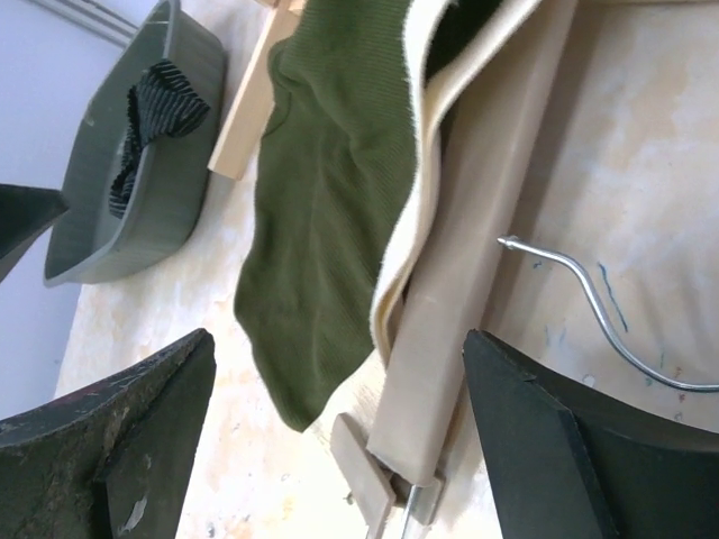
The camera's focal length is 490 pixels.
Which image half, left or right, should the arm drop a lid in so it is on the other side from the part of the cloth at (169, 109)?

right

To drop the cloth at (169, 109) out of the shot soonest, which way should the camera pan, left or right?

right

